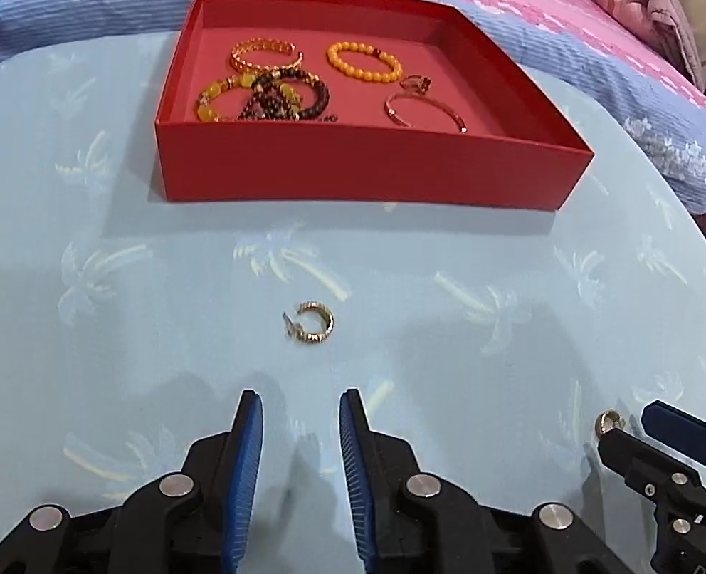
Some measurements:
Camera distance of pixel (328,450)?
Options: 8 centimetres | 15 centimetres
15 centimetres
Range to pixel (223,328)?
Options: 17 centimetres | 9 centimetres | 67 centimetres | 34 centimetres
17 centimetres
Along the viewing direction, how far away is pixel (135,124)?
Options: 49 centimetres | 24 centimetres | 100 centimetres
24 centimetres
the camera and pixel (200,262) more than 10 centimetres apart?
Options: Yes | No
Yes
Estimate the distance that separates pixel (2,518) and pixel (395,215).
Options: 23 centimetres | 12 centimetres
23 centimetres
Give me the range from the camera to pixel (395,215).
Options: 34 centimetres | 23 centimetres
23 centimetres
How far does the camera sit from pixel (2,518)?
Options: 10 centimetres | 17 centimetres
10 centimetres
